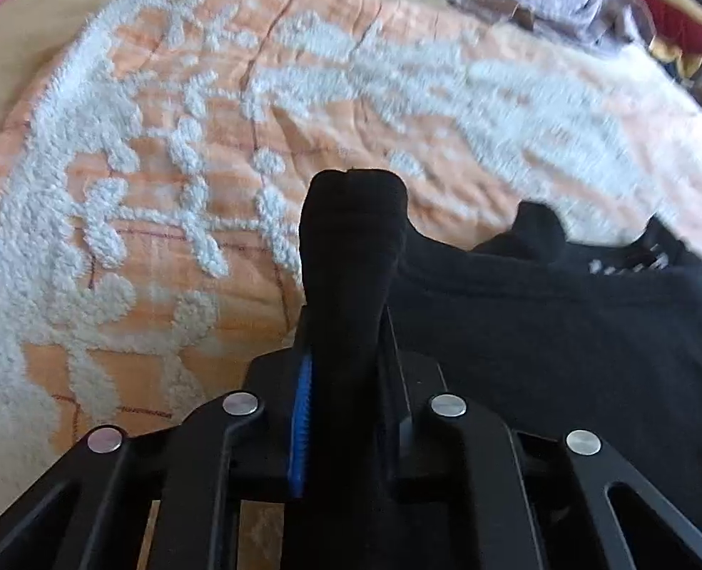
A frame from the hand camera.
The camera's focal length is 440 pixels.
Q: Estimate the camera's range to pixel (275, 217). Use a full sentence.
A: The distance between the lens and pixel (275, 217) is 19.0 centimetres.
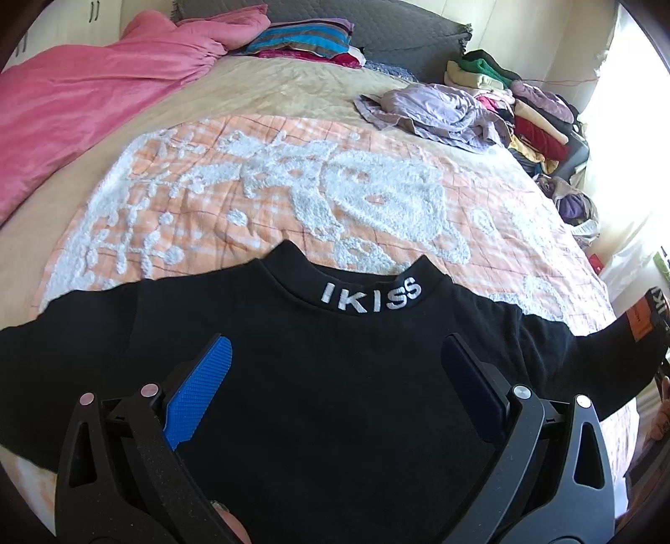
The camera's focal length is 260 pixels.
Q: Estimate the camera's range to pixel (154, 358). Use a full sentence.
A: The distance between the lens and pixel (154, 358) is 13.1 centimetres.
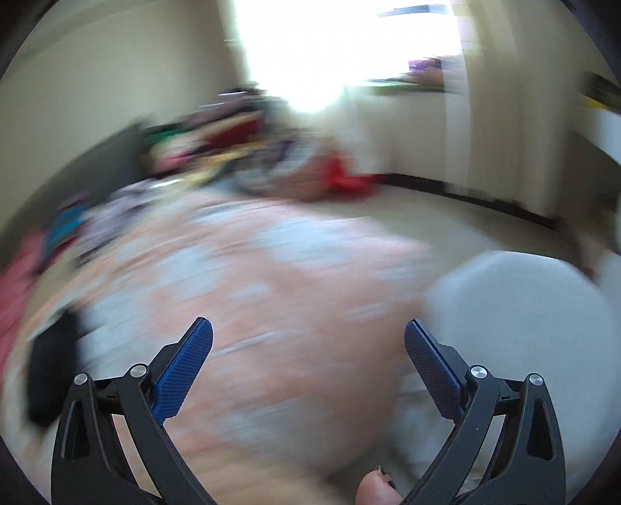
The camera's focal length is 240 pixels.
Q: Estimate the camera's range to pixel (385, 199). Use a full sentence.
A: The distance between the lens and pixel (385, 199) is 138.6 centimetres.
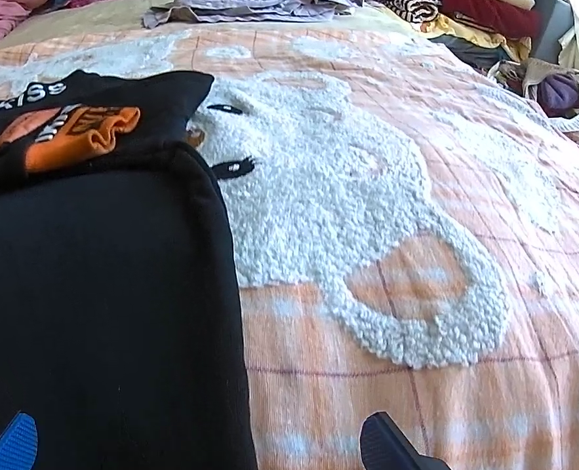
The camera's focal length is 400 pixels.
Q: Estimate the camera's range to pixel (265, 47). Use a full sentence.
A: The distance between the lens and pixel (265, 47) is 52.2 centimetres.
